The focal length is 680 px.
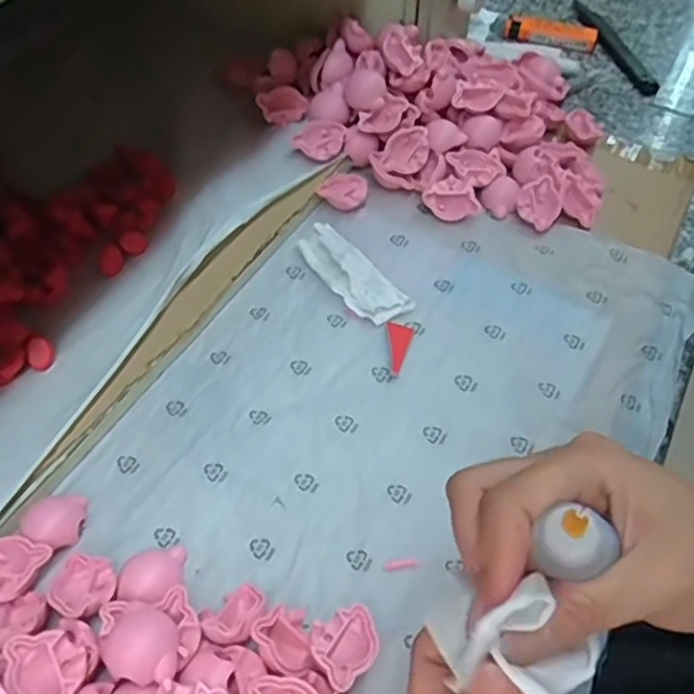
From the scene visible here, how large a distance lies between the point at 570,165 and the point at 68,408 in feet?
1.179

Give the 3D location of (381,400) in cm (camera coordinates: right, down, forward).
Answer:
(1.8, 2.9, 36.8)

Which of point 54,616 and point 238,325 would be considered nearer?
point 54,616

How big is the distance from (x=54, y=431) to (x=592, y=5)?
63.5 centimetres

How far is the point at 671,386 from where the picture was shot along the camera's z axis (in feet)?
1.275

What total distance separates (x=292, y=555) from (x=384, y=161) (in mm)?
271

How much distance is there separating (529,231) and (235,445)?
237mm

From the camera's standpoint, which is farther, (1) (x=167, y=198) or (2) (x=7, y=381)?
(1) (x=167, y=198)

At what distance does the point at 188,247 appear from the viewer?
15.97 inches

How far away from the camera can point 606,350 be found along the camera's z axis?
15.54 inches

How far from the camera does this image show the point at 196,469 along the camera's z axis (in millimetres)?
342

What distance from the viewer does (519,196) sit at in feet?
1.483

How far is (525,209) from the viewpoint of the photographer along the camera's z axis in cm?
45.0

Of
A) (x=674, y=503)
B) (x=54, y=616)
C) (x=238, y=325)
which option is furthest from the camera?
(x=238, y=325)

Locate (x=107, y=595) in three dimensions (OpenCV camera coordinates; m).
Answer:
(-0.103, 0.107, 0.295)

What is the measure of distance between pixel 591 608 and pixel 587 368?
0.208 meters

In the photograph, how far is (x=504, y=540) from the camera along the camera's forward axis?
8.26 inches

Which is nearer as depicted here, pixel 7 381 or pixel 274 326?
pixel 7 381

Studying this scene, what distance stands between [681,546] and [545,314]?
21.1 cm

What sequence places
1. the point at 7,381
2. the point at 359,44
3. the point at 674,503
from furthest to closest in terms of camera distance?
the point at 359,44 > the point at 7,381 > the point at 674,503

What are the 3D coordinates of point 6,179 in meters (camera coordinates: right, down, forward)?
(-0.220, -0.108, 0.441)

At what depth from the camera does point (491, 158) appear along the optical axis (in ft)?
1.523

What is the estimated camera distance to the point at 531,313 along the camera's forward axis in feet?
1.323
